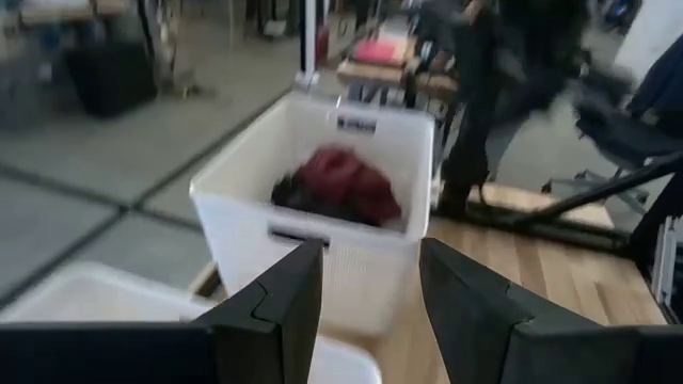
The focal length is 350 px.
| foreground pick, the surface at column 140, row 298 vs the surface at column 163, row 177 | The surface at column 140, row 298 |
| foreground pick, the surface at column 585, row 315 vs the surface at column 17, row 170 | The surface at column 585, row 315 |
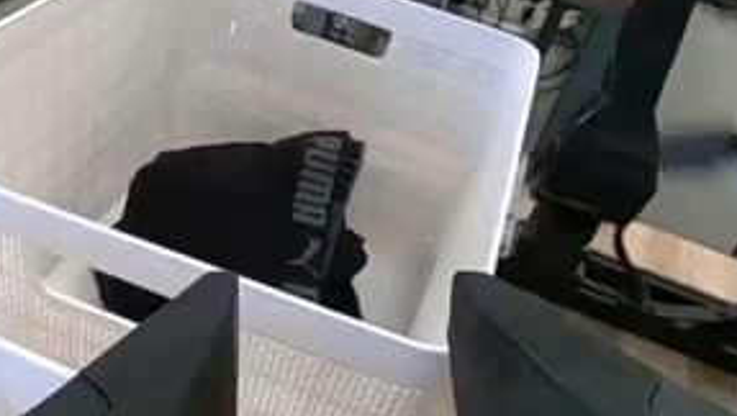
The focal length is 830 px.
| foreground pick, the surface at column 424, row 165 vs the surface at column 332, row 240 | The surface at column 332, row 240 |
| foreground pick, the surface at column 591, row 62 vs the surface at column 16, row 132 | The surface at column 16, row 132 |
